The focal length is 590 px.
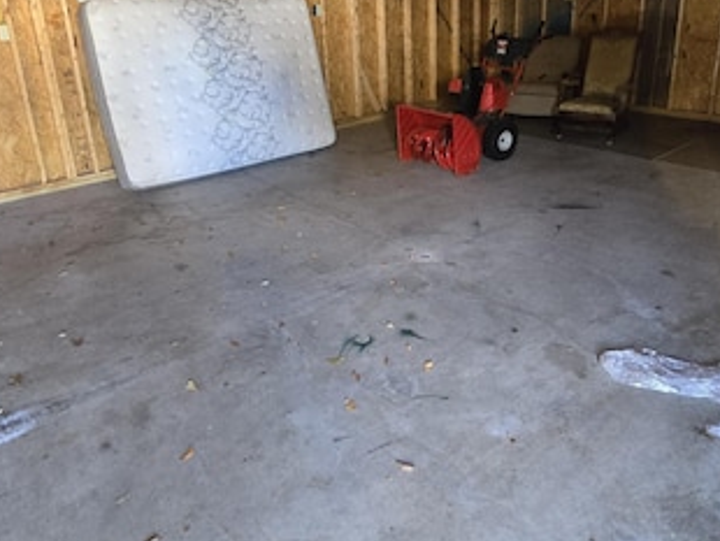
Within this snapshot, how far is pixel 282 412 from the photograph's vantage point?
2.31m

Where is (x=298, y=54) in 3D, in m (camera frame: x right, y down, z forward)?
(-0.56, -2.01, 5.25)

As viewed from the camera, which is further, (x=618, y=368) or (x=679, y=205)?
(x=679, y=205)

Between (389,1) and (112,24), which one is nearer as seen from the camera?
(112,24)

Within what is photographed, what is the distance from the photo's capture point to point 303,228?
3.86 metres

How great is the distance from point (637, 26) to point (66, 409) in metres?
6.41

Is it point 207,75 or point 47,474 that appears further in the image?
point 207,75

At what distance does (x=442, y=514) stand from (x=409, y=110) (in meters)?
3.84

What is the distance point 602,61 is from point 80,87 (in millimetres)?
4871

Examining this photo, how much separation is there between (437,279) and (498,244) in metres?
0.57

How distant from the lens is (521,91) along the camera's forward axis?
5.80 metres

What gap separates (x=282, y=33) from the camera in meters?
5.12

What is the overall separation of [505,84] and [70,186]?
13.0ft

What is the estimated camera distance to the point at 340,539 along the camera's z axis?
5.92 ft

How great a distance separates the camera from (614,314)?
2754 millimetres

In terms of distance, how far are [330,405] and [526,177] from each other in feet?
9.54

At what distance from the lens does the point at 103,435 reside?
2242 millimetres

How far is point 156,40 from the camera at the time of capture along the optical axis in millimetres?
4513

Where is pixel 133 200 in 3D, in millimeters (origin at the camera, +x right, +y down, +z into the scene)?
(-1724, -570, 4557)

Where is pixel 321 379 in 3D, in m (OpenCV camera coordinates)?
(-0.15, 0.41, 2.47)

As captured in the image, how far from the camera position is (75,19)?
4.56 meters

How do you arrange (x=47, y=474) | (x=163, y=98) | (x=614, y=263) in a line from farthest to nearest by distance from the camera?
(x=163, y=98) > (x=614, y=263) > (x=47, y=474)

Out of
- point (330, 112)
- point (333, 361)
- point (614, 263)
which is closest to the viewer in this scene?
point (333, 361)
